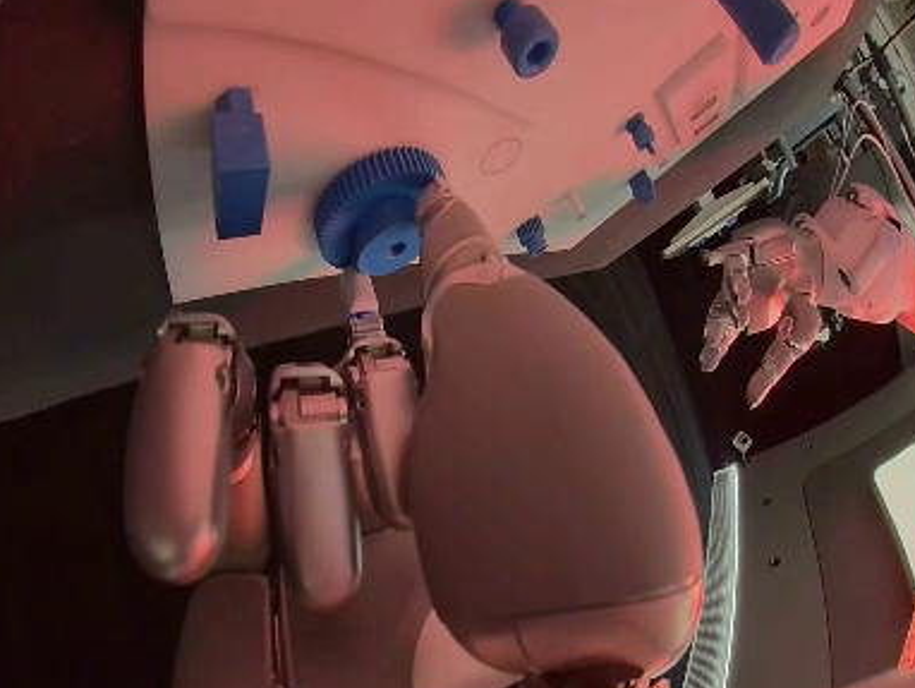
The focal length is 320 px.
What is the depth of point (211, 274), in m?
0.117
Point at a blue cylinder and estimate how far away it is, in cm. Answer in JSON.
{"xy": [530, 44], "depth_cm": 6.0}
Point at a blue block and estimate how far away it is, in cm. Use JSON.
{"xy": [243, 166], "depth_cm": 5.6}
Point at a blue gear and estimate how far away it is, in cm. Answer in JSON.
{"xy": [367, 219], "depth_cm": 11.6}
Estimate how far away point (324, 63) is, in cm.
6.9
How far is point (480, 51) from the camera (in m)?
0.086
